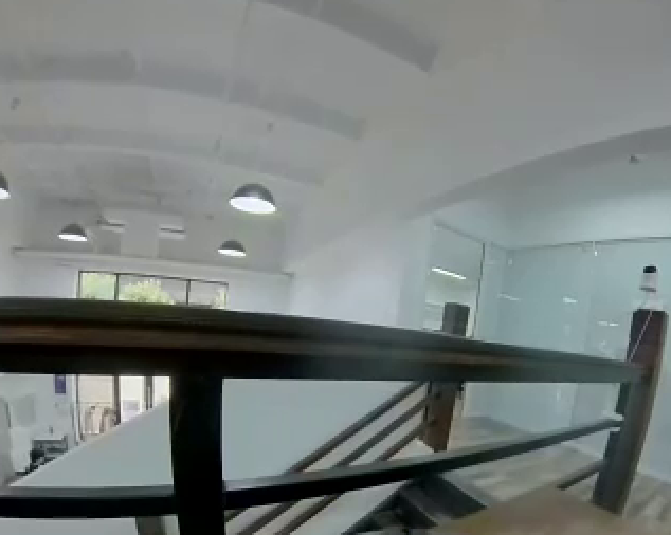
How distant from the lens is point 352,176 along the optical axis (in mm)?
4407

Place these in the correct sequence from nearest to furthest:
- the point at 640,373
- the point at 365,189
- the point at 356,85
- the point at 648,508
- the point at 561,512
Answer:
the point at 561,512, the point at 640,373, the point at 648,508, the point at 356,85, the point at 365,189

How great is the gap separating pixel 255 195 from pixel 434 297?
7.518 ft

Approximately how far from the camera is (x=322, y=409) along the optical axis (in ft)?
6.292

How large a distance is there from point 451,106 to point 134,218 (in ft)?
16.729

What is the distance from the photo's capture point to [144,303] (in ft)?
1.061

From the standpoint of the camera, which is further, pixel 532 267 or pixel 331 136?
pixel 331 136

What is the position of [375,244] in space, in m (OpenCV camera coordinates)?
(0.459, -0.279, 3.805)

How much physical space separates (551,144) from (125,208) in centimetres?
598.4

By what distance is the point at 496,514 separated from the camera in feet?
1.199

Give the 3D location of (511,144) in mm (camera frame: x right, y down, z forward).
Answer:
(1129, -894, 2019)

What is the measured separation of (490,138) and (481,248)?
78.23 inches

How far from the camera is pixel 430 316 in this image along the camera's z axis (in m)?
3.562

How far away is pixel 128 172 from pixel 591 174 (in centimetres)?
626.1

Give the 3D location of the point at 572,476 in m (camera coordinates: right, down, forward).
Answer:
(0.740, 0.616, 0.673)

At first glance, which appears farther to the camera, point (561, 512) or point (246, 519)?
point (246, 519)

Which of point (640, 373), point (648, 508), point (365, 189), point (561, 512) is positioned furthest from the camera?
point (365, 189)

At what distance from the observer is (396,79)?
3296 mm

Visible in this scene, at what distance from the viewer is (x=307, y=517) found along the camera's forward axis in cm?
162.1

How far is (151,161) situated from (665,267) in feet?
21.233

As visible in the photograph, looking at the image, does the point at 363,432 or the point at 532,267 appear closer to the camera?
the point at 363,432

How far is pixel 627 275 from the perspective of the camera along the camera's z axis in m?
2.501

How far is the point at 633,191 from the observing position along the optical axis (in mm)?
2560
